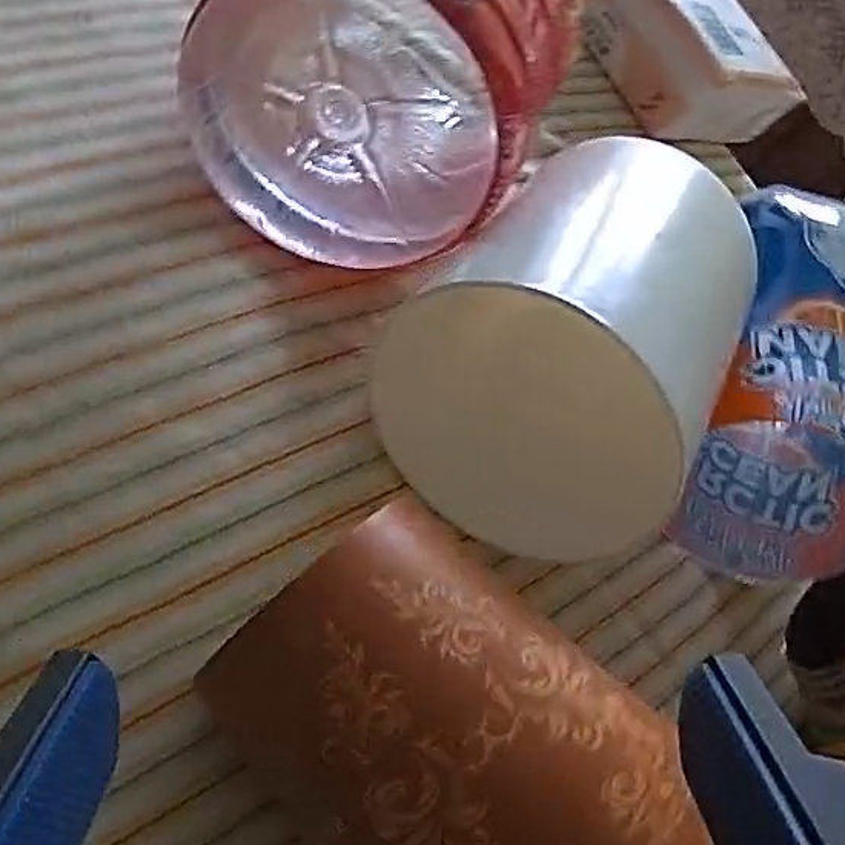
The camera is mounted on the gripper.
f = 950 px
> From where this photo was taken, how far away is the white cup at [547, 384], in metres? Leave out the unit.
0.189
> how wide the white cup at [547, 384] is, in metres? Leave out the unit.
0.065
